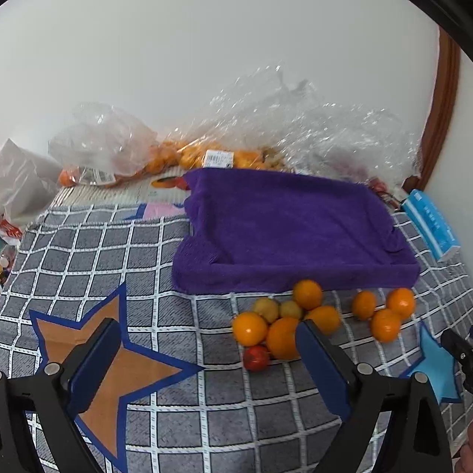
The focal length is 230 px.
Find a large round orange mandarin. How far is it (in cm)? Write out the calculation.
Location: (249, 327)
Edges: (232, 331), (267, 326)
Span in pixels = √((267 − 232)² + (331 − 326)²) = 35 px
Real span ≈ 3.2 cm
Distance from the camera = focal length × real span / span in pixels = 230 × 3.2 / 35 = 21.0 cm
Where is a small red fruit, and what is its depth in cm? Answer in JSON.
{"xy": [256, 358], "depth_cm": 18.2}
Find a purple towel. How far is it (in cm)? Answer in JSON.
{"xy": [266, 230], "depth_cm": 30.5}
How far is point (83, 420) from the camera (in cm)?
14.2
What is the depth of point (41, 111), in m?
0.335
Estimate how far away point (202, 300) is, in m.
0.236
